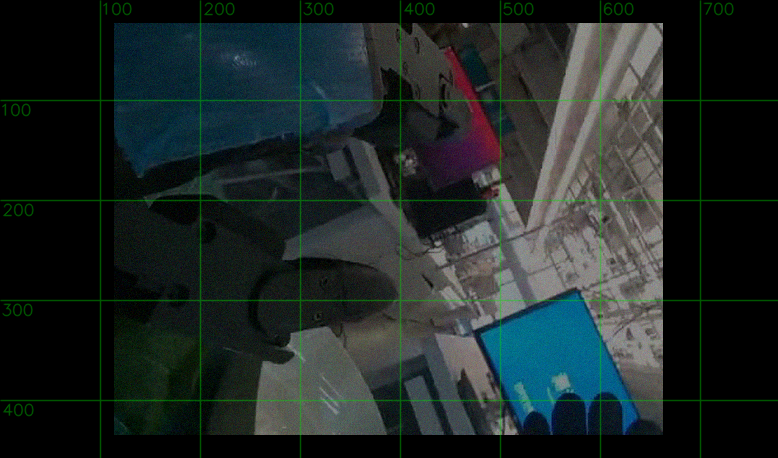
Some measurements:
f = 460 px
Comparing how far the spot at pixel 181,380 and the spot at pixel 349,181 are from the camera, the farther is the spot at pixel 349,181.
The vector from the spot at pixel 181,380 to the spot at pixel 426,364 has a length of 1.23 m.
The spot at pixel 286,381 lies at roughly 0.43 m from the camera.
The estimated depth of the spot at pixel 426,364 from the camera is 1.41 m.
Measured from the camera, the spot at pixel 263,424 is 0.37 m away.
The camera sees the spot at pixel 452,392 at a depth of 1.33 m.
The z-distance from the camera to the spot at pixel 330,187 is 1.98 m.
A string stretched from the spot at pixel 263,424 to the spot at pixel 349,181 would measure 1.52 m.
